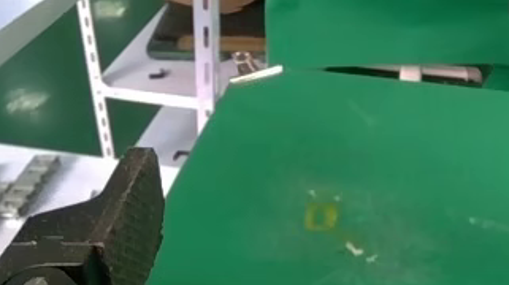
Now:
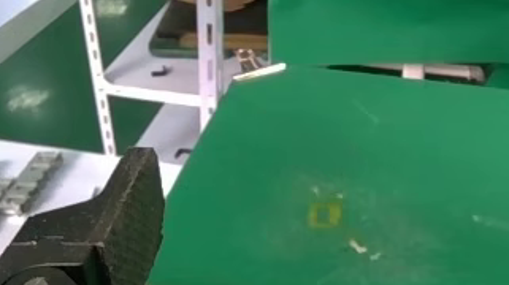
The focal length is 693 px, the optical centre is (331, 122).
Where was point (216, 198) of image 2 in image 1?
[213, 201]
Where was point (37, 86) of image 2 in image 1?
[35, 89]
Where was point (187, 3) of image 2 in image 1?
[184, 6]
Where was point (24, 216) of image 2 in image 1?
[22, 218]
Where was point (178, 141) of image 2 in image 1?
[176, 143]
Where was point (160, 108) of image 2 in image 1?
[158, 110]
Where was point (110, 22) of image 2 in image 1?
[108, 25]
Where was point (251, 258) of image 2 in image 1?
[248, 261]
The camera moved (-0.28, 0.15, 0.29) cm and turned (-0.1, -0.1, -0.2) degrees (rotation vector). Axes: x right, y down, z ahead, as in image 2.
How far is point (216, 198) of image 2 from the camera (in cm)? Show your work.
Match in image 1: (213, 201)
Lens distortion: small
Corrected for the turn = (213, 201) rotated by (0.1, 0.1, 0.2) degrees = (214, 199)
Disparity in x = 214 − 216 = -2 px, too small to triangulate
Depth by eye ≈ 70.7 cm
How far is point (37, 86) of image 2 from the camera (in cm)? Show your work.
Match in image 1: (35, 89)
Lens distortion: small
Corrected for the turn = (35, 89) rotated by (0.1, 0.1, 0.2) degrees = (37, 87)
Disparity in y = 87 − 86 = 1 px, too small to triangulate
Depth by eye ≈ 238.3 cm
